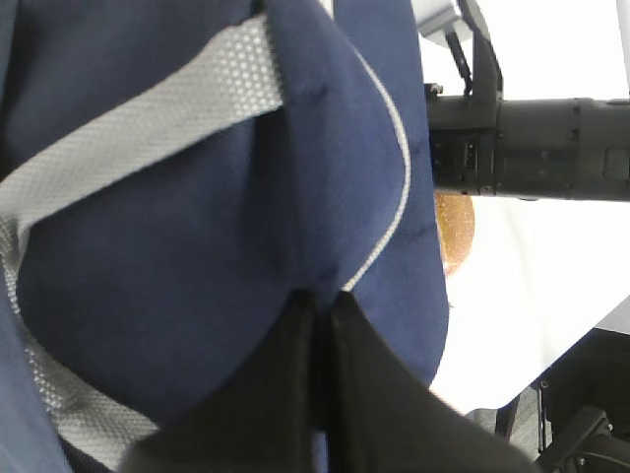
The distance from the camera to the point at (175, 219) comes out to 11.8 cm.
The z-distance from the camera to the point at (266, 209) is 11.9 cm.
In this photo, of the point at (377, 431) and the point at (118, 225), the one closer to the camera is the point at (377, 431).
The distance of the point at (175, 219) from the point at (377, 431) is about 7.5 cm.
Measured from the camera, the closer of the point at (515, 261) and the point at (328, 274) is the point at (328, 274).
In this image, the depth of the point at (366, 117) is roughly 11.5 cm.
